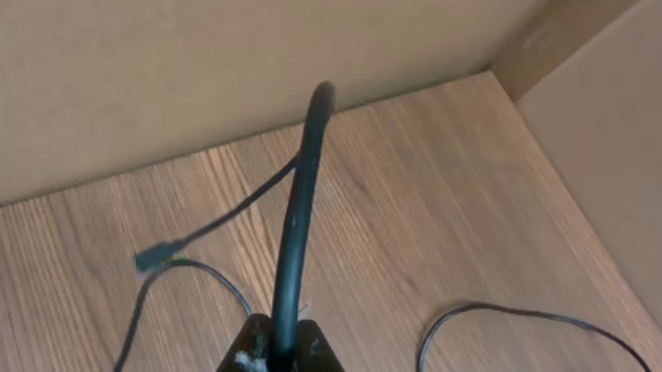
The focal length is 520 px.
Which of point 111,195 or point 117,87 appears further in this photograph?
point 111,195

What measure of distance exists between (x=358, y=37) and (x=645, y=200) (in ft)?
1.191

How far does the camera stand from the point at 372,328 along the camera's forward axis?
0.514 metres

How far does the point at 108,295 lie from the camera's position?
449 millimetres

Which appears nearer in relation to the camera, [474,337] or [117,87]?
[117,87]

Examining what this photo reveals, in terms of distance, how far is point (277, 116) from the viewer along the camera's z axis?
0.557 metres

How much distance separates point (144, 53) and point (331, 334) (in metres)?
0.307

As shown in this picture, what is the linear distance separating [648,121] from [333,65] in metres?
0.334

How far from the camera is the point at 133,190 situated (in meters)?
0.493

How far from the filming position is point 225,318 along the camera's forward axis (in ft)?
1.551

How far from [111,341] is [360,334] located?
0.228 metres

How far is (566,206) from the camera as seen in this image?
25.74 inches

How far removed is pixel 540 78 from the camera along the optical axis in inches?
25.53

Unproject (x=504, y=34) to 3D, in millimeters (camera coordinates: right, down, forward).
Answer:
(212, -188, 642)

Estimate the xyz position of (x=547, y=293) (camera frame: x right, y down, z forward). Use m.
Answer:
(0.237, 0.118, 0.594)

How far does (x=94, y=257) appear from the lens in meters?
0.457

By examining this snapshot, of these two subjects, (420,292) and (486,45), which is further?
(486,45)
